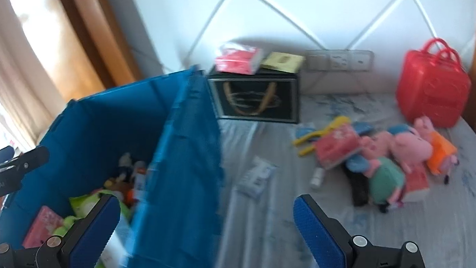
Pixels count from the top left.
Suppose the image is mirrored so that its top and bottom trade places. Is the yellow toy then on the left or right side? Right.
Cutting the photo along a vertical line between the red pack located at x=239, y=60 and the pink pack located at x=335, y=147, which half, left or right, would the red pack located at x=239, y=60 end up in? Left.
